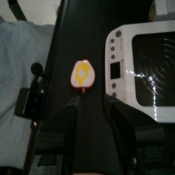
Looking at the spot at pixel column 69, row 52 and the spot at pixel column 142, row 126, the camera sits closer to the spot at pixel column 142, row 126.
The estimated distance from the spot at pixel column 164, row 164 to the spot at pixel column 104, row 42 is 254 mm.
The spot at pixel column 147, row 118 lies at roughly 82 mm from the camera.
The spot at pixel column 164, row 164 lies at roughly 64 mm from the camera.
